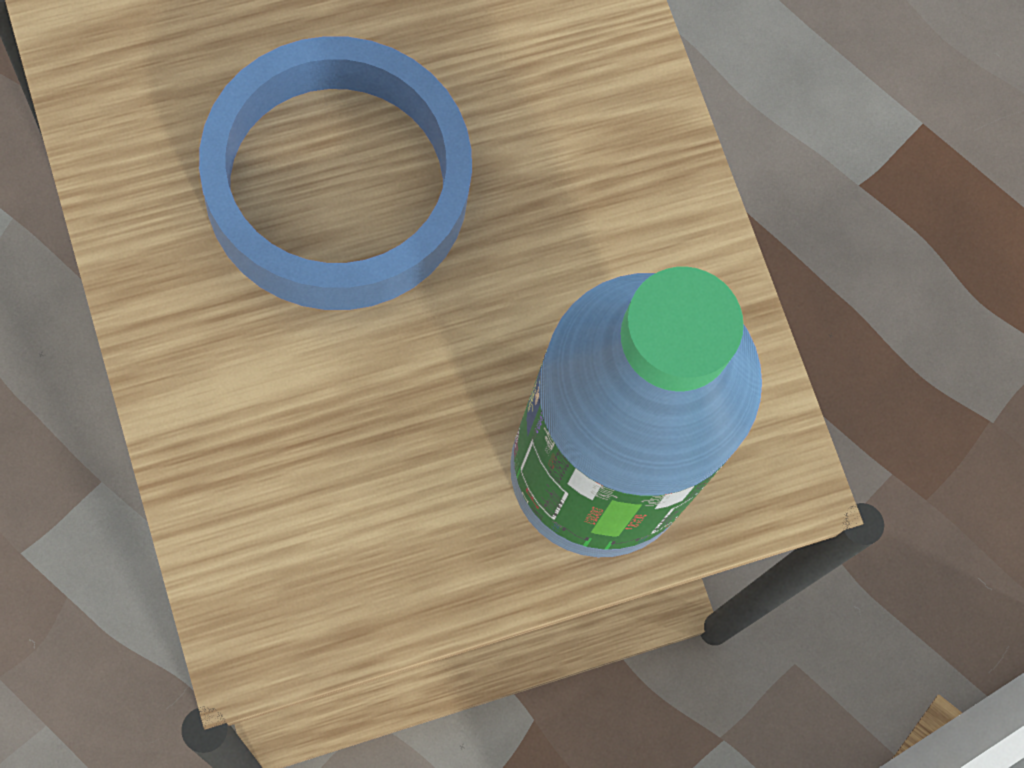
From the camera's viewpoint, the closer of the roll of tape and the bottle is the bottle.
The roll of tape has a width of 93 millimeters.
